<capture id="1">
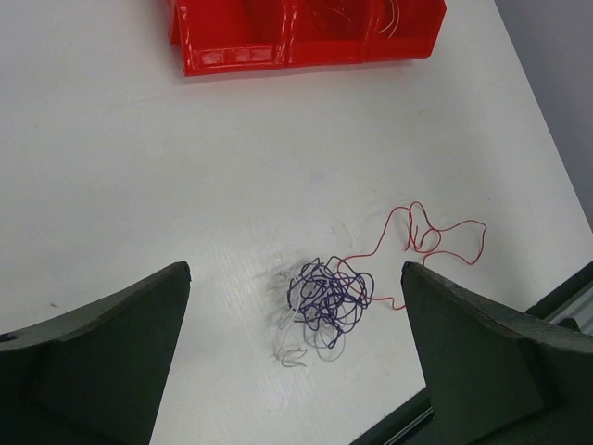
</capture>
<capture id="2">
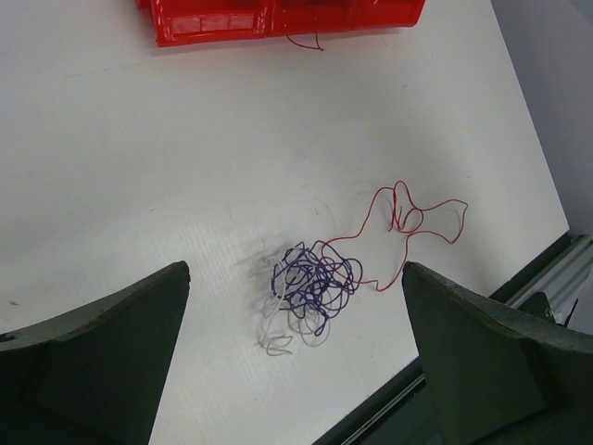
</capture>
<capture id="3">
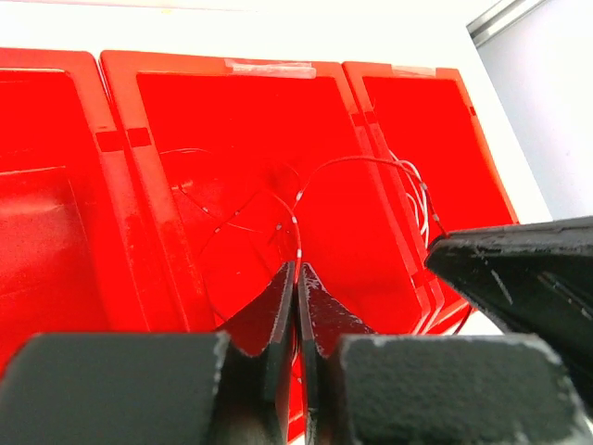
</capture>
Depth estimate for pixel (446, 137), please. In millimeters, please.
approximately 274 mm
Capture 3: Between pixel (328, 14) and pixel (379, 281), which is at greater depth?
pixel (328, 14)
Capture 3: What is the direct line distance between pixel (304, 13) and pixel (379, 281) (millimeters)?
approximately 237 mm
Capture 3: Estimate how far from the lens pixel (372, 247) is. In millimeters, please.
approximately 195 mm
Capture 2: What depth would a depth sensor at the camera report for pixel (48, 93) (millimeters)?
approximately 324 mm
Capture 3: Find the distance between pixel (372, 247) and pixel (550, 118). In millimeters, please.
approximately 427 mm
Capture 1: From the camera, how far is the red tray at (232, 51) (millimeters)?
approximately 396 mm
